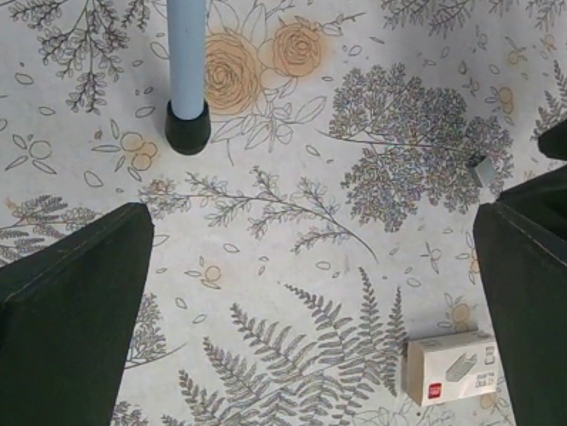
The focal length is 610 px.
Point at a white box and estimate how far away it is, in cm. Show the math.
Location: (449, 361)
Endpoints: (446, 335), (456, 400)
Apparent size = √((456 - 446)² + (400 - 335)²) = 66 px
True size ≈ 3.5 cm
Depth = focal length × true size / apparent size = 610 × 3.5 / 66 = 32.3 cm
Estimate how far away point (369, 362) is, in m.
0.33
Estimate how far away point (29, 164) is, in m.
0.25
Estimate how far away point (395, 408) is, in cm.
34.0
